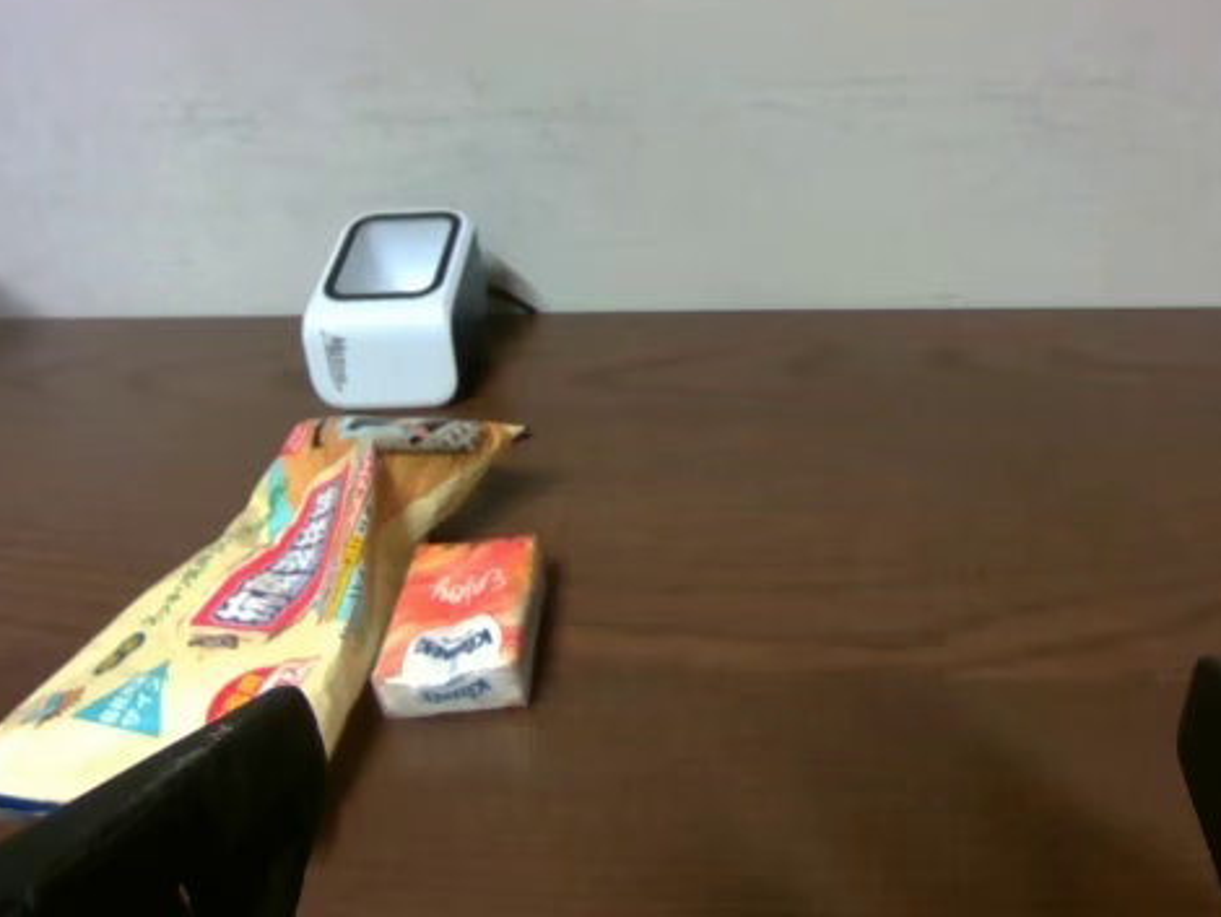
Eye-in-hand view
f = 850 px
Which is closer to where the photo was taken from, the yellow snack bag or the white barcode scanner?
The yellow snack bag.
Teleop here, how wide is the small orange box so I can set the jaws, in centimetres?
5.3 centimetres.
